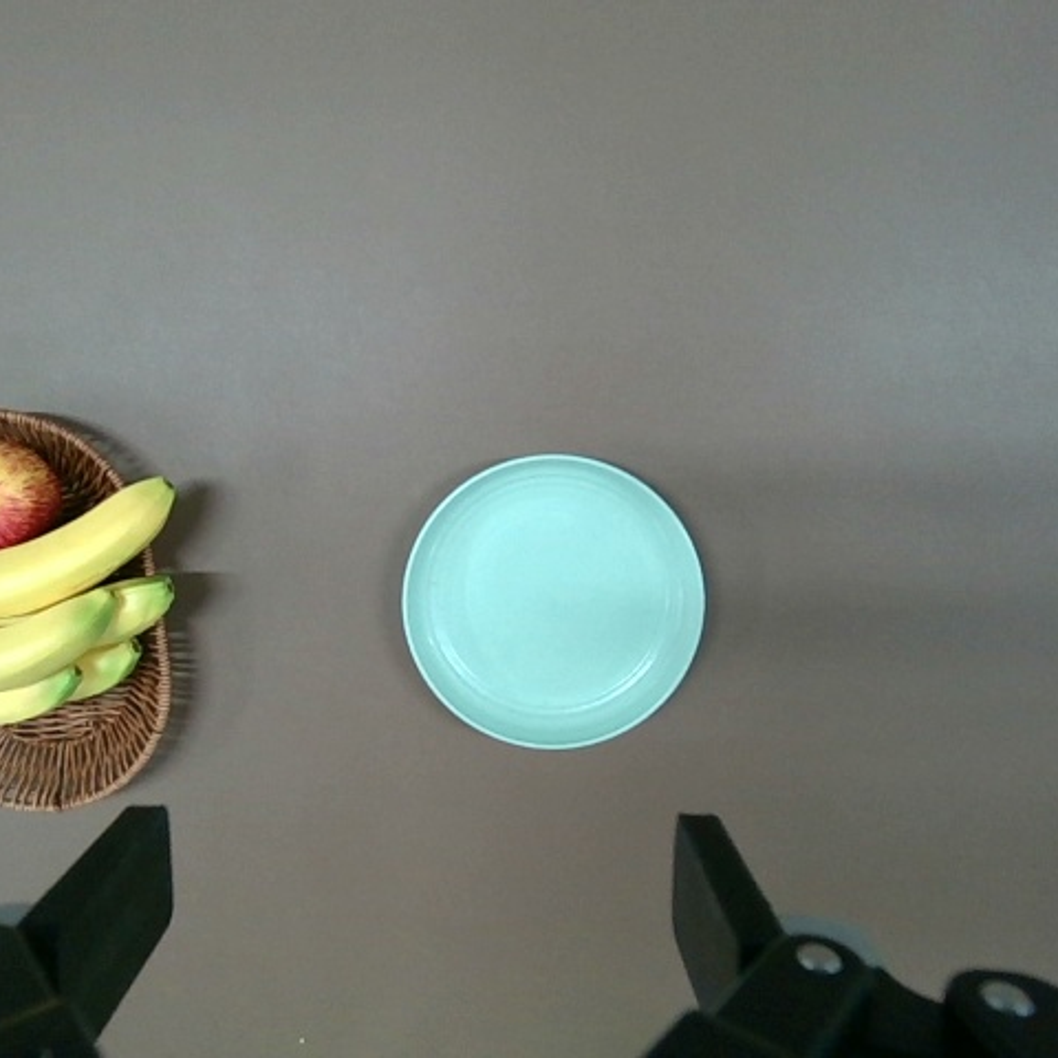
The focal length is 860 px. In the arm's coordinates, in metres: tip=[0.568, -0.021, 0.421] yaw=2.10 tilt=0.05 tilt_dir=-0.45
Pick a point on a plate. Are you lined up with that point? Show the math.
Plate: at (552, 583)
Going straight down, the gripper lands at: (491, 557)
Gap right in the picture ≈ 0.041 m
Gap up in the picture ≈ -0.018 m
Picture right, in the arm's axes = (cos(yaw), sin(yaw)) = (cos(2.10), sin(2.10)) = (-0.505, 0.863)
Picture up, in the arm's axes = (-sin(yaw), cos(yaw)) = (-0.863, -0.505)
Move = gap right * picture right + gap up * picture up = 0.041 * (-0.505, 0.863) + (-0.018) * (-0.863, -0.505) = (-0.005, 0.044) m
New position = tip + move = (0.568, -0.021) + (-0.005, 0.044) = (0.563, 0.023) m
Distance to move = sqrt((-0.005)^2 + 0.044^2) = 0.044 m
Lined up (within 0.02 m)? 0.044 >= 0.02, so no
